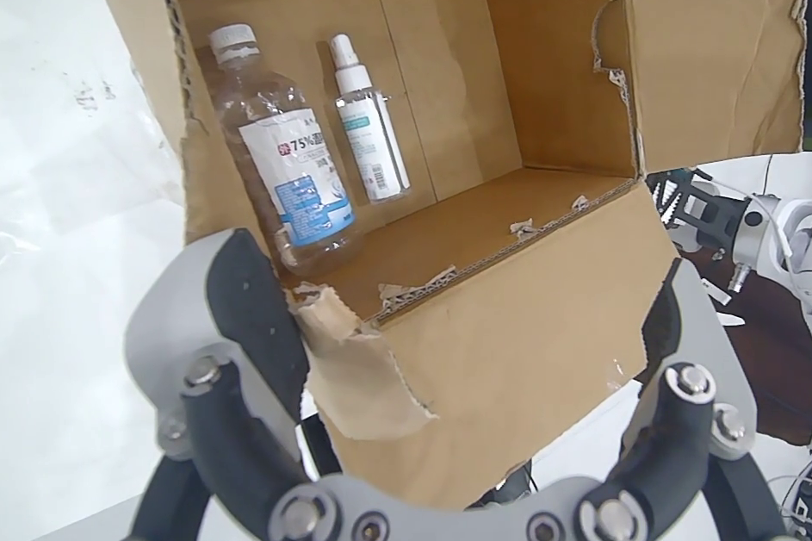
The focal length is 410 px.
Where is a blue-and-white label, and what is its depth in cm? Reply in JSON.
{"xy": [288, 148], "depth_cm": 27.8}
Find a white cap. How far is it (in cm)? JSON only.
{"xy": [233, 34], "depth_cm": 27.0}
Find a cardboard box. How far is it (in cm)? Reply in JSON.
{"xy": [570, 21], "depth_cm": 33.4}
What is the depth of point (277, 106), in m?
0.277
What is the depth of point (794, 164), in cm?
220.9
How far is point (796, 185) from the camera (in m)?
2.294
